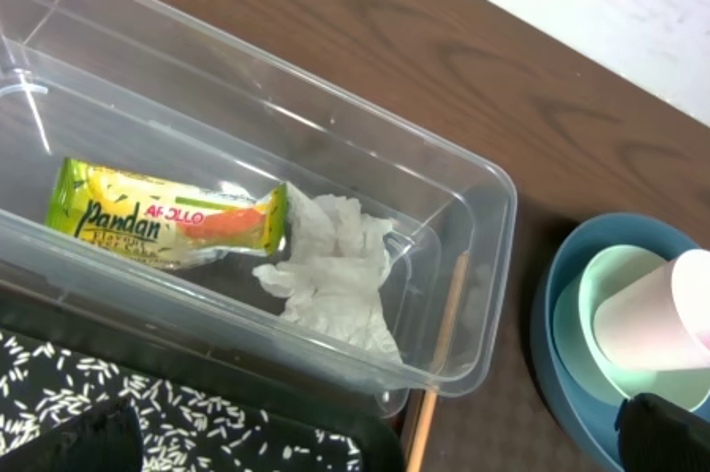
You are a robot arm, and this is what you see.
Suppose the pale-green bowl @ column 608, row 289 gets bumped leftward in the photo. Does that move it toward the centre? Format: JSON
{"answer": "yes"}
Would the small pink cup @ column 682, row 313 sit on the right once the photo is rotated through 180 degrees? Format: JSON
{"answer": "no"}
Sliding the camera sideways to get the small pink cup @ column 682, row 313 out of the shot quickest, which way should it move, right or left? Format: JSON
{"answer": "left"}
